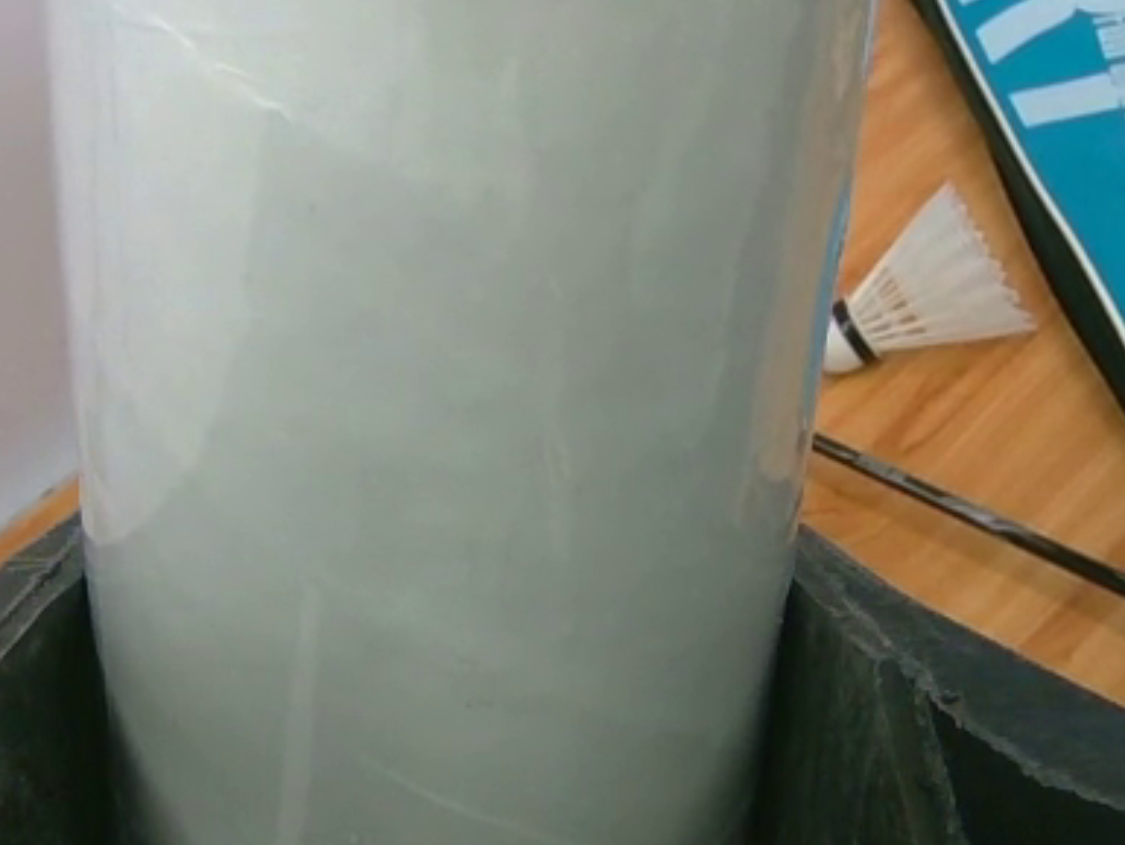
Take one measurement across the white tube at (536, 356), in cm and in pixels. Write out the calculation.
True size ≈ 6.0 cm
Opposite edges: (77, 356), (819, 356)
Size in the image = 819 - 77 = 742 px
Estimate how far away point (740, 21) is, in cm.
8.6
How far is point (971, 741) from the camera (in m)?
0.083
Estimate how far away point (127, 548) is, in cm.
10.2
